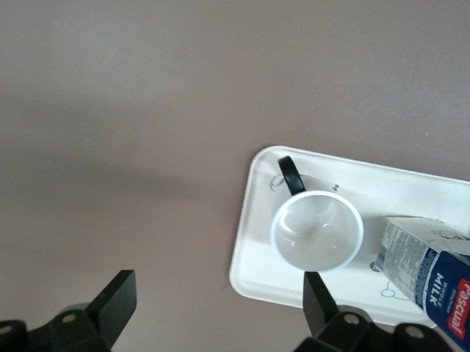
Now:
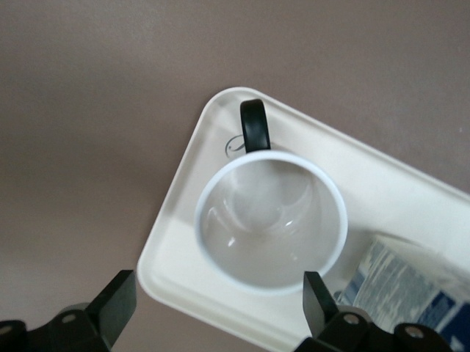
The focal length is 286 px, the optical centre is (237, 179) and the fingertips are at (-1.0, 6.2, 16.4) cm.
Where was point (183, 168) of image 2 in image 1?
[247, 206]
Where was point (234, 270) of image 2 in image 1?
[299, 264]
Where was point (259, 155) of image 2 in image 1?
[300, 196]
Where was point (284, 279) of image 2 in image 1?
[332, 262]
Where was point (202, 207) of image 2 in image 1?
[275, 233]
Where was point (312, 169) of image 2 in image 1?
[332, 195]
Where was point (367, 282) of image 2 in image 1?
[388, 252]
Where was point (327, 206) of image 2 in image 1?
[347, 211]
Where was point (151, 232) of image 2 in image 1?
[234, 252]
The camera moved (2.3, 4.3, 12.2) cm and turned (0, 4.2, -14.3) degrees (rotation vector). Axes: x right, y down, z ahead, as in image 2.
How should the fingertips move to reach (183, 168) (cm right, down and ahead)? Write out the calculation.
Same point in image 1: (247, 206)
Lens distortion: small
Without the rotation = (247, 206) rotated by (0, -4.2, 14.3) degrees = (219, 205)
Disparity in y = 205 − 168 = 37 px
Pixels from centre = 205 − 179 = 26 px
Depth = (focal length × move down − pixels from centre × move ahead) ÷ disparity = (286 × 4.3 − 26 × 12.2) ÷ 37 = (1229.8 − 317.2) ÷ 37 = 912.6 ÷ 37 = 24.7 cm
Right of the camera = (x − centre x) × depth ÷ focal length = (183 − 237) × 24.7 ÷ 286 = -4.7 cm
Down from the camera = (y − centre y) × depth ÷ focal length = (168 − 179) × 24.7 ÷ 286 = -0.9 cm
From the fingertips = (right, down, depth) − fingertips = (-4.7, -0.9, 24.7) − (-1.0, 6.2, 16.4) = (-3.7, -7.1, 8.3) cm
Between the fingers? no
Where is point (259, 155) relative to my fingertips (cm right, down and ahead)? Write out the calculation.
Same point in image 1: (300, 196)
Lens distortion: small
Without the rotation = (300, 196) rotated by (0, -4.2, 14.3) degrees = (273, 208)
Disparity in y = 208 − 155 = 53 px
Pixels from centre = 208 − 179 = 29 px
Depth = (focal length × move down − pixels from centre × move ahead) ÷ disparity = (286 × 4.3 − 29 × 12.2) ÷ 53 = (1229.8 − 353.8) ÷ 53 = 876 ÷ 53 = 16.5 cm
Right of the camera = (x − centre x) × depth ÷ focal length = (259 − 237) × 16.5 ÷ 286 = 1.3 cm
Down from the camera = (y − centre y) × depth ÷ focal length = (155 − 179) × 16.5 ÷ 286 = -1.4 cm
From the fingertips = (right, down, depth) − fingertips = (1.3, -1.4, 16.5) − (-1.0, 6.2, 16.4) = (2.3, -7.6, 0.1) cm
Between the fingers? no
